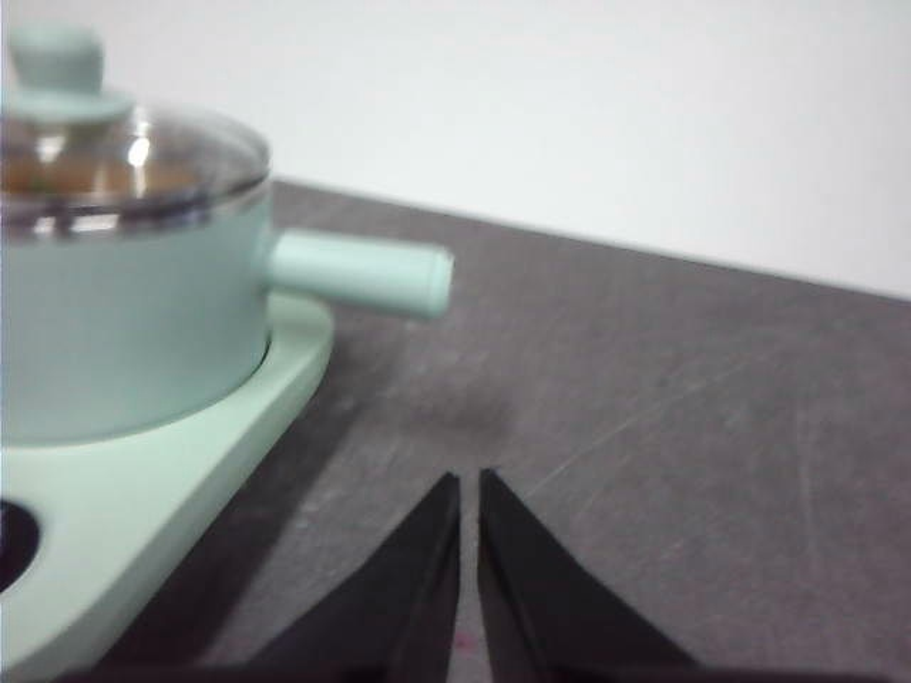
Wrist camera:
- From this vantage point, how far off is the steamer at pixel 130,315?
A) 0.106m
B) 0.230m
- B) 0.230m
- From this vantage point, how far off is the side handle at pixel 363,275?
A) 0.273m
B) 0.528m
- A) 0.273m
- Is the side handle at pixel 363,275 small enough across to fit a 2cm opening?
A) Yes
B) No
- B) No
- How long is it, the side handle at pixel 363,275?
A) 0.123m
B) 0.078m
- B) 0.078m
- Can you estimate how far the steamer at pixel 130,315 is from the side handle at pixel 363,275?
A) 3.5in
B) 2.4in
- A) 3.5in
